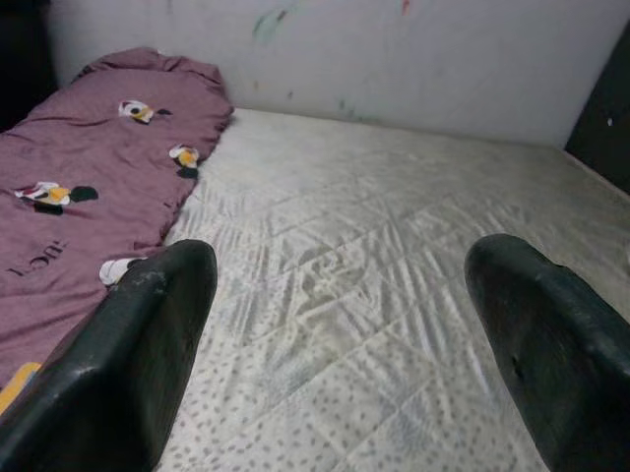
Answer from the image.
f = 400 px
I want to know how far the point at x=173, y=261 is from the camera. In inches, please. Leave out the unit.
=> 3.2
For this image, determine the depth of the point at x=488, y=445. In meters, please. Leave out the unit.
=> 0.463
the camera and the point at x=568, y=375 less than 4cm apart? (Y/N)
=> N
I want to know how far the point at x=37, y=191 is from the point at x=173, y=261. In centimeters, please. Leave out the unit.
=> 83.3
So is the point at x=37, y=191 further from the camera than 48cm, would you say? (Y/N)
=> Y
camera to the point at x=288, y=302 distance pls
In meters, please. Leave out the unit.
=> 0.615
